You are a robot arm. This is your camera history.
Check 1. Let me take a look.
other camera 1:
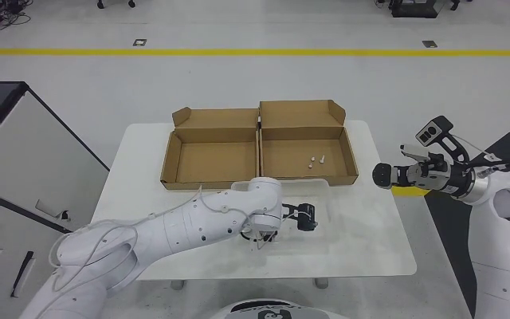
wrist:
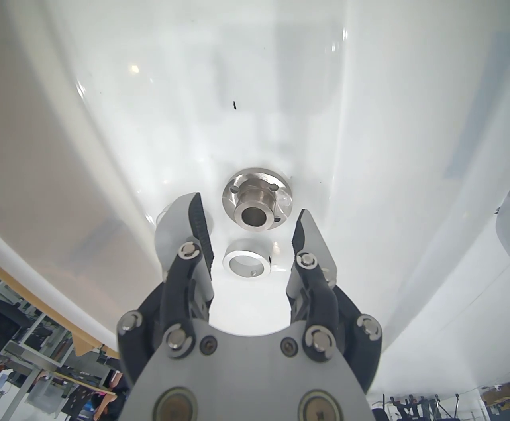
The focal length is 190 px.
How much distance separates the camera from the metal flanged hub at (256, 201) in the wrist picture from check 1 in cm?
That's 13.3cm.
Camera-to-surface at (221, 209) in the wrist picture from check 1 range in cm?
Maybe 17.3cm.
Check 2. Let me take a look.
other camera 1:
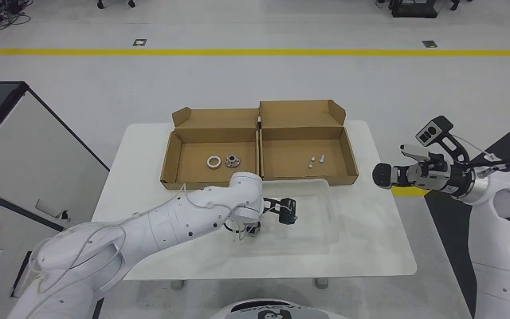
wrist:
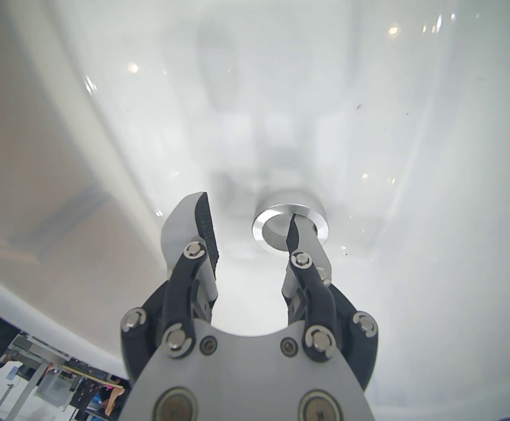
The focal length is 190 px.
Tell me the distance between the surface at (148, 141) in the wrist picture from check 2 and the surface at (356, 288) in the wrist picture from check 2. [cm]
My estimate is 21.1cm.
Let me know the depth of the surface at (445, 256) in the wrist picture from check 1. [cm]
Maybe 16.8cm.
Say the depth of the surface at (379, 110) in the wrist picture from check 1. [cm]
Its depth is about 11.0cm.
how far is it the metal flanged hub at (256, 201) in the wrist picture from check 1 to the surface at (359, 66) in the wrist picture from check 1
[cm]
They're about 9.7cm apart.
